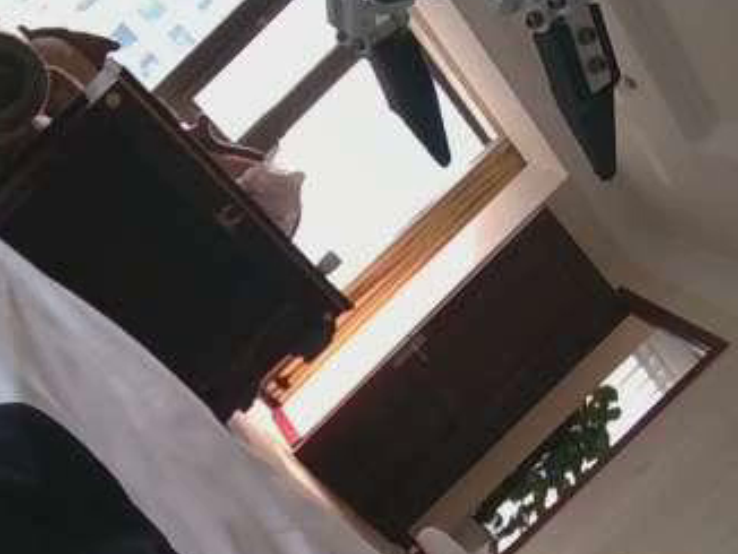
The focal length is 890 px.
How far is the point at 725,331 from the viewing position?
463.2 cm

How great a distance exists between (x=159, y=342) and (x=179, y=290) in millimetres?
210

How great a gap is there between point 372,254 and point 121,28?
71.30 inches

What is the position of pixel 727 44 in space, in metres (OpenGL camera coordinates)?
(1.395, 0.898, -3.558)

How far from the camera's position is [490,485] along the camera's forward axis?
17.408ft

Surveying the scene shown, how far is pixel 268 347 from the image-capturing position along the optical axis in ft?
11.531

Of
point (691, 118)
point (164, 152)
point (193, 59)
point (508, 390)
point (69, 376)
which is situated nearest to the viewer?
point (69, 376)

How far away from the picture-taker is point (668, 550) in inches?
154.23

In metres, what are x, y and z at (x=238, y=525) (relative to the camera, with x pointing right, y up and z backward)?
(-0.068, -0.130, -0.451)

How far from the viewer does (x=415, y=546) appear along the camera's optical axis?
149.58 inches

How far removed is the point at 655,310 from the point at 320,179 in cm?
204.3

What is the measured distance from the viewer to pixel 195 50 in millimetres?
4648

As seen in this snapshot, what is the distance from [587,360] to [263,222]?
9.353ft

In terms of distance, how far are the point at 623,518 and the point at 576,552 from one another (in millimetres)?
284

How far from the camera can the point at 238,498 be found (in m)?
0.495

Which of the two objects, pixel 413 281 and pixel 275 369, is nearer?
pixel 275 369

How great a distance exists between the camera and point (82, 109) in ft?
9.314

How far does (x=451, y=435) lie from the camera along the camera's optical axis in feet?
16.895

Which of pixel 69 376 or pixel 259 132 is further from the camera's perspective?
pixel 259 132

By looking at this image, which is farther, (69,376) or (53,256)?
(53,256)

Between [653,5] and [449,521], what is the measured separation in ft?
10.072

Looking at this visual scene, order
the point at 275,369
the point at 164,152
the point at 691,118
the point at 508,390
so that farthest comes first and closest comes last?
1. the point at 508,390
2. the point at 691,118
3. the point at 275,369
4. the point at 164,152

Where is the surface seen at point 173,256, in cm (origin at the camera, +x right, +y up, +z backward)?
(-70.3, 6.7, -321.1)
